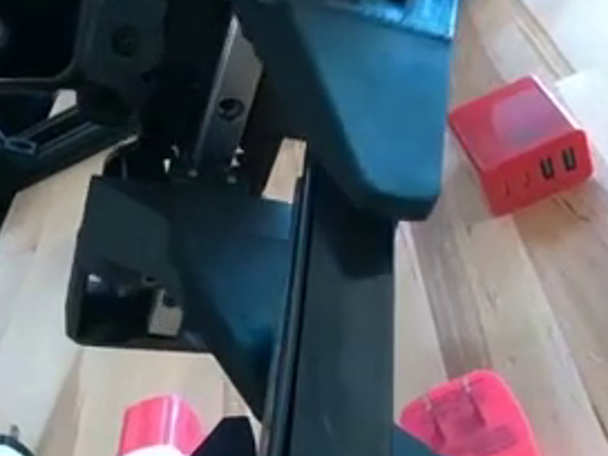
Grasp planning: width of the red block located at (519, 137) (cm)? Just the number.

4.4

